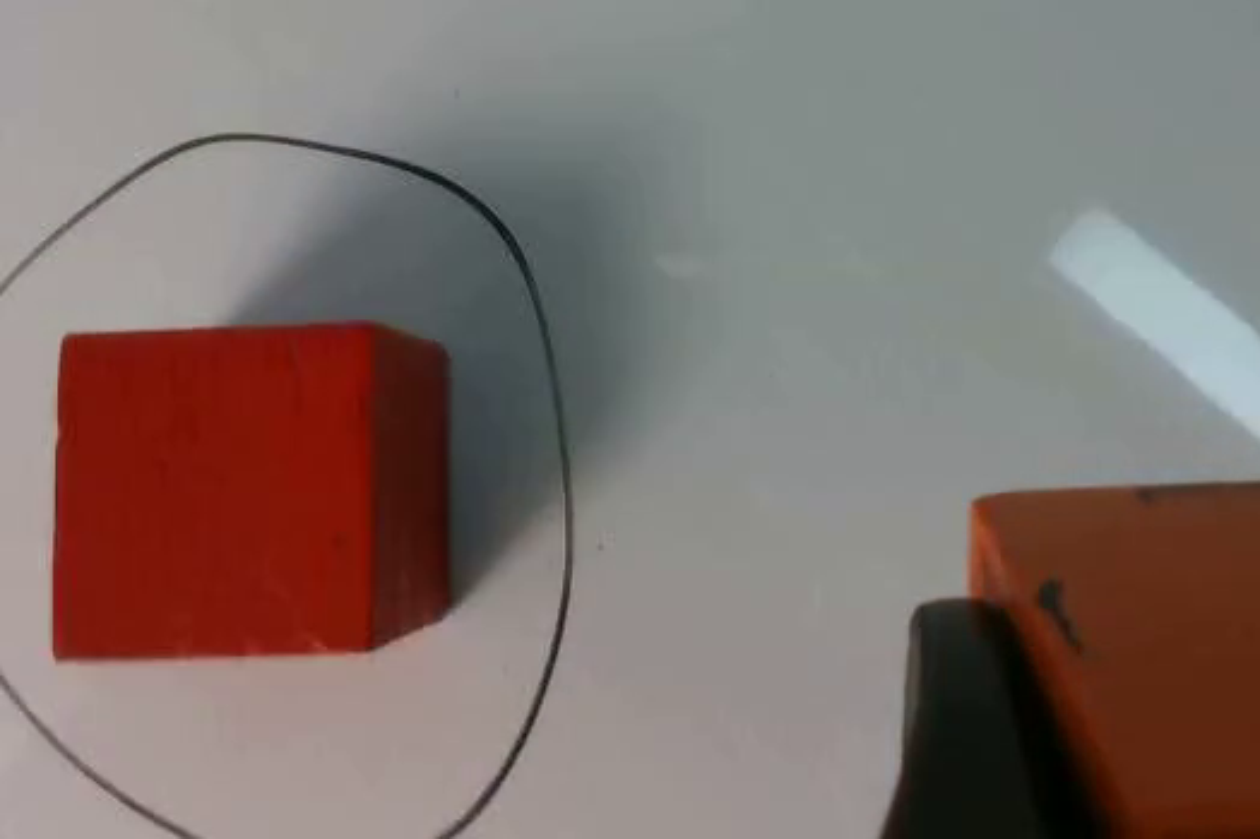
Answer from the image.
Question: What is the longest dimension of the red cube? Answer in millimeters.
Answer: 70 mm

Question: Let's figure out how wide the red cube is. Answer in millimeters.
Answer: 49 mm

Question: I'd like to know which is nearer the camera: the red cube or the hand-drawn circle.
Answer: the red cube

